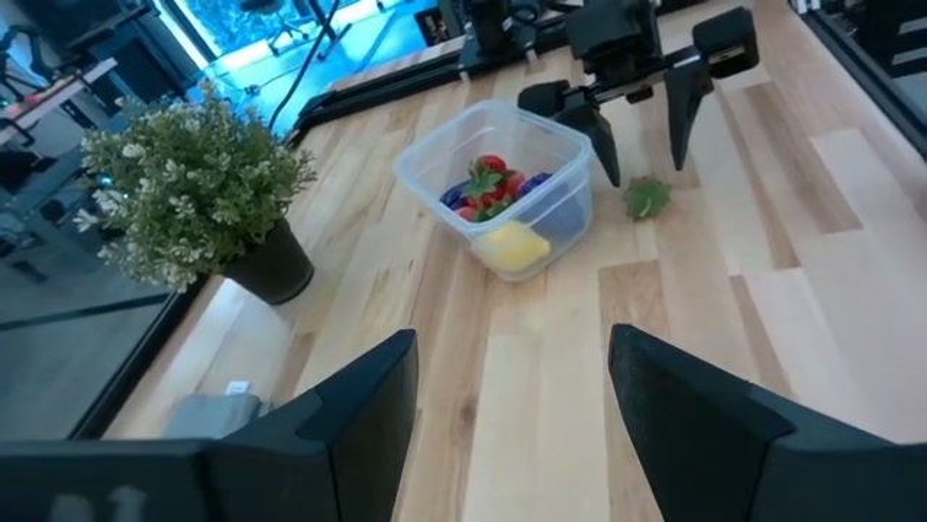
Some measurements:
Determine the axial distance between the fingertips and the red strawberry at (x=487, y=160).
35.4 centimeters

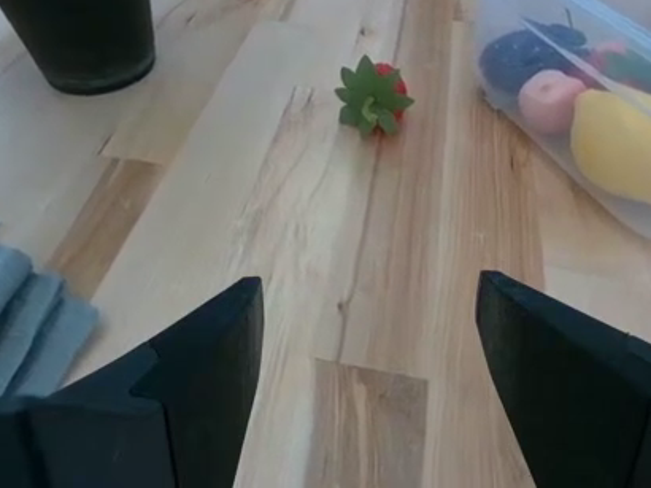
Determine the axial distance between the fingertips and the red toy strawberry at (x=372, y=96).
16.1 centimeters

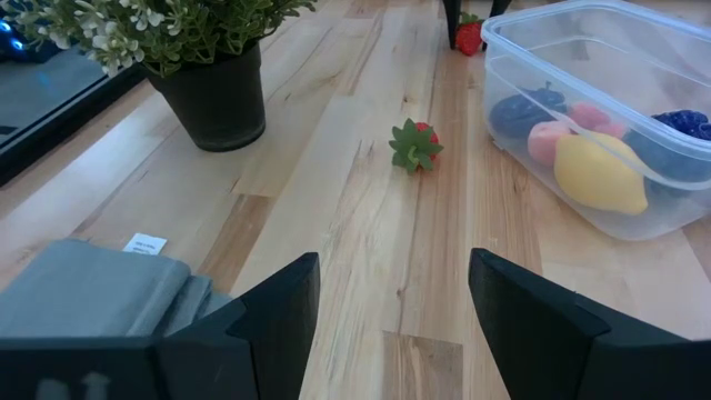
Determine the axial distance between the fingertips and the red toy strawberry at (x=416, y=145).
16.1 centimeters

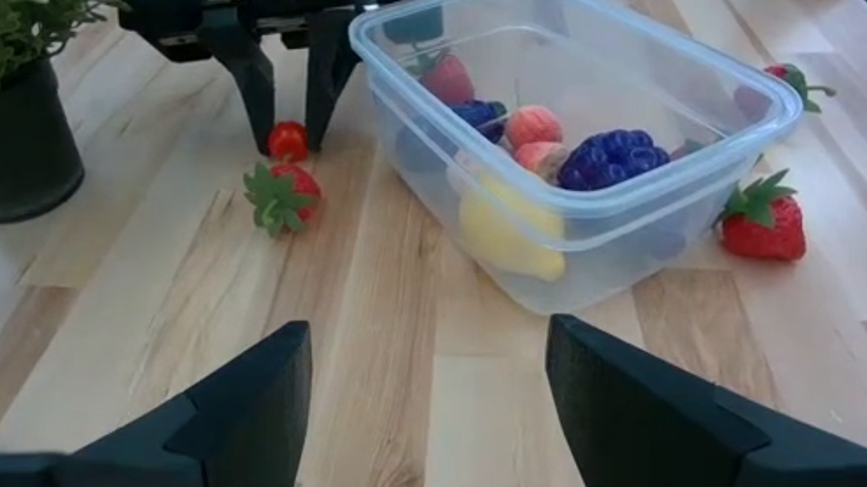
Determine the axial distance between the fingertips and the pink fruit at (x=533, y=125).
21.4 centimeters

